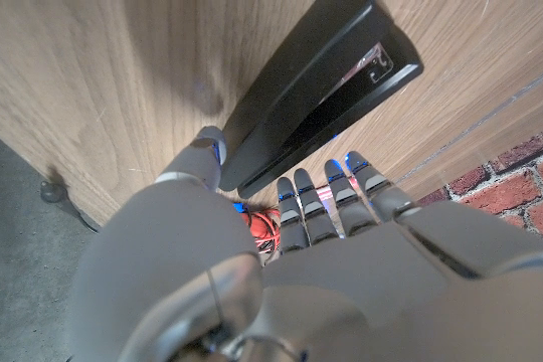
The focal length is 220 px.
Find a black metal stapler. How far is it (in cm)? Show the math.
Pixel: (315, 94)
Opposite edges: (271, 56), (332, 137)
Size in the image = √((332 - 271)² + (137 - 56)²) = 101 px
Actual size ≈ 5.9 cm
Distance = focal length × actual size / size in the image = 220 × 5.9 / 101 = 12.9 cm
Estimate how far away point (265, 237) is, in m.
0.296
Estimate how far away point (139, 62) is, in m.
0.112
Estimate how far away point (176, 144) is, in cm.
16.8
